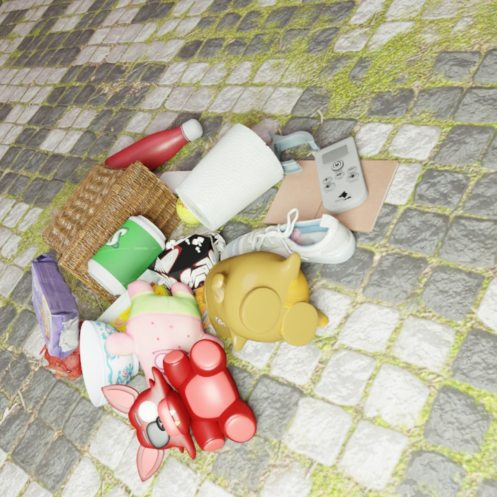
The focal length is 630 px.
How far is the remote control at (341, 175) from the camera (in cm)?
107.8
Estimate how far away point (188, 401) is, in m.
0.87
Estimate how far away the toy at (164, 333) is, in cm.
102.6
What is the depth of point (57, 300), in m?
1.12
